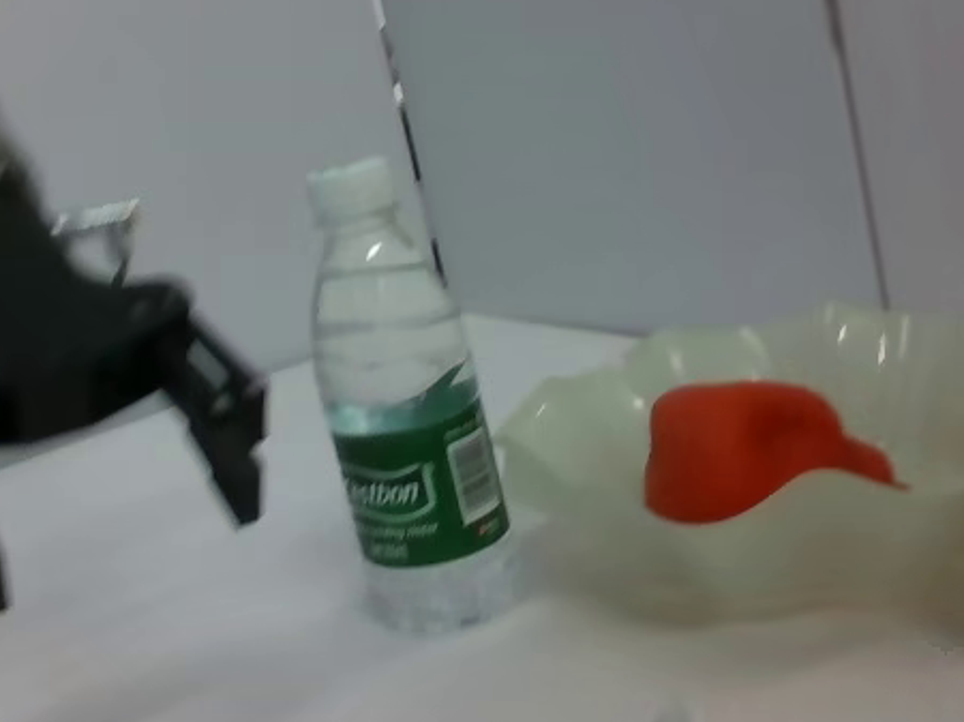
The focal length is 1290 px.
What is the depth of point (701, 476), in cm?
46.2
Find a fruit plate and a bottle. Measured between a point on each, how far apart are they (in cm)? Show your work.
Fruit plate: at (581, 427), depth ≈ 55.1 cm
Bottle: at (408, 427), depth ≈ 46.4 cm
Gap across the image ≈ 7.9 cm
Depth gap = 55.1 − 46.4 = 8.7 cm
Distance = √(gap across the image² + depth gap²) = √(7.9² + 8.7²) = 11.8 cm
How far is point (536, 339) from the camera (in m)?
0.878
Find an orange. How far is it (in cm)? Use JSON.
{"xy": [752, 450], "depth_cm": 45.9}
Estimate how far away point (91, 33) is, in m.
0.892
